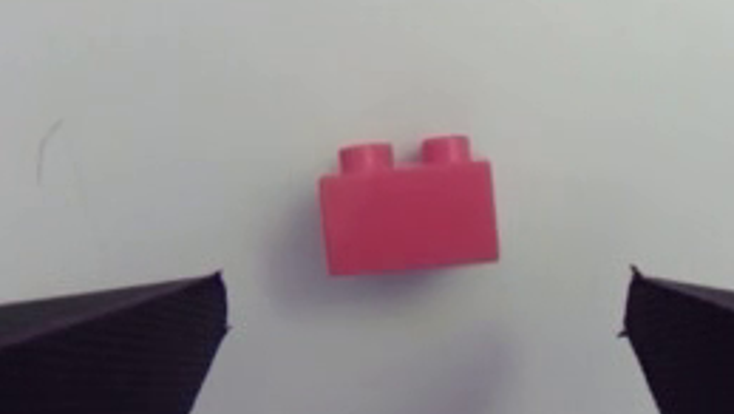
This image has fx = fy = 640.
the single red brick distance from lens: 4.5 inches
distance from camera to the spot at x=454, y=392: 5.9 inches
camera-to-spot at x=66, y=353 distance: 2.6 inches
